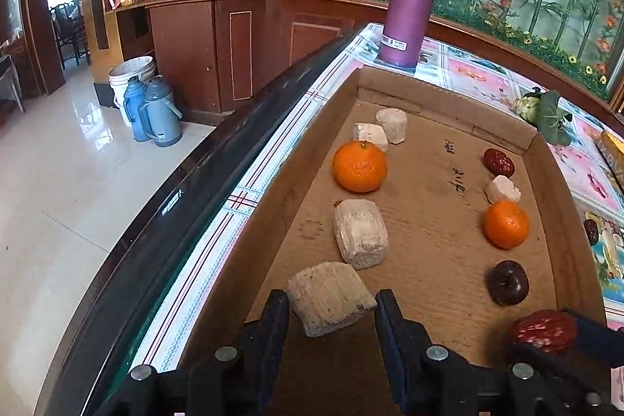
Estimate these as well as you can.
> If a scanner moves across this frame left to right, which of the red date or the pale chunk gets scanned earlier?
the pale chunk
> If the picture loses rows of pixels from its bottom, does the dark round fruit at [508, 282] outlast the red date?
no
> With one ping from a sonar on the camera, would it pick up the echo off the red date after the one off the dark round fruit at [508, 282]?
yes
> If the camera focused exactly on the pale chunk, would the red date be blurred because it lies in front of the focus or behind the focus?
behind the focus
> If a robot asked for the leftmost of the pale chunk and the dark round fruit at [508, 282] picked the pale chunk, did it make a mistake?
no
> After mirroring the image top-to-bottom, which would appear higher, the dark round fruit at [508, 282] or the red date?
the dark round fruit
